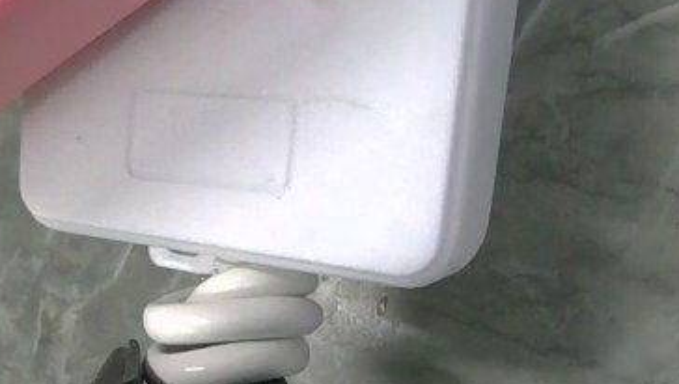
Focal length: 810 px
The socket at (329, 109) is how far from the spot at (193, 75)? Reply in plain English.
=> Just about 2.2 cm.
The spot at (340, 356) is how far from the spot at (176, 353)? Reply in plain English.
=> Just about 6.1 cm.
The spot at (390, 319) is how far from the spot at (444, 36)? Reply in plain English.
=> Just about 7.7 cm.
The spot at (137, 99) is how far from the spot at (616, 68)? Reply in plain English.
=> Just about 8.1 cm.
